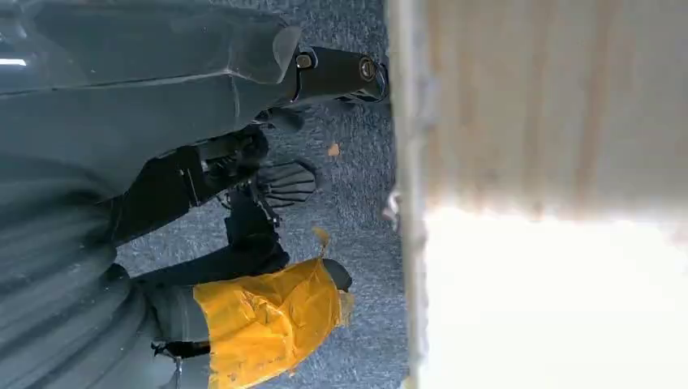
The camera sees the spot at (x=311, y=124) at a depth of 0.572 meters.
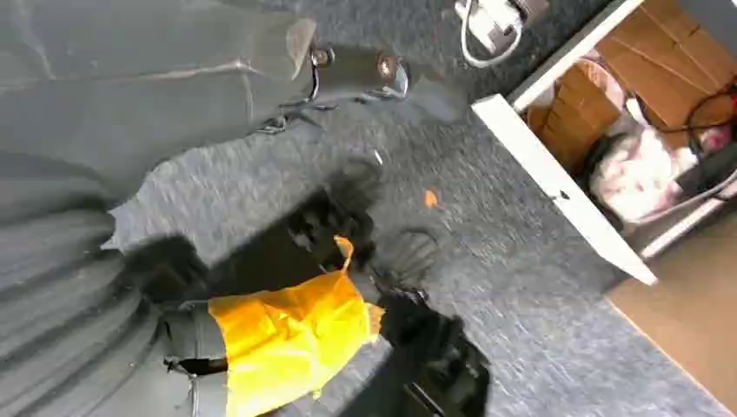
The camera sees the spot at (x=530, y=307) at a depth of 0.578 meters.
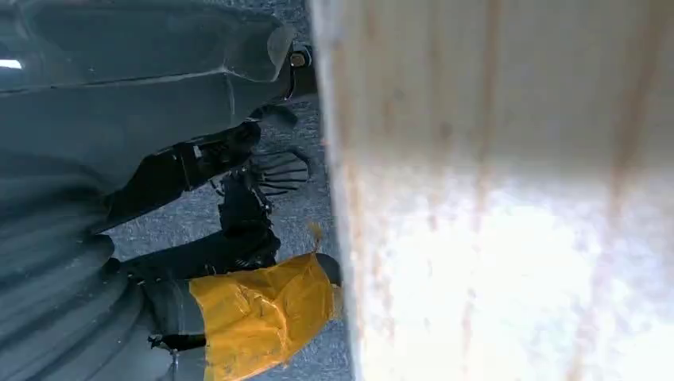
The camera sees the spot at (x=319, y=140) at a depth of 0.587 meters.
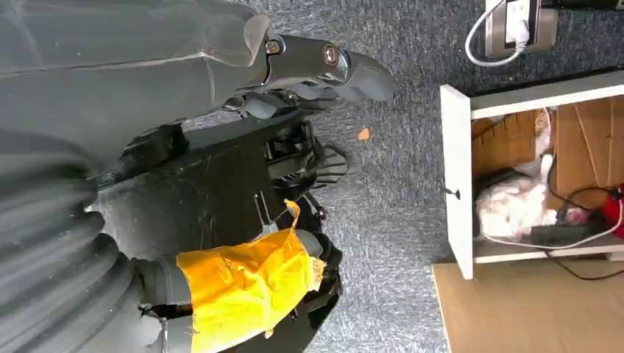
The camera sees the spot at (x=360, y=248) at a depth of 0.646 meters.
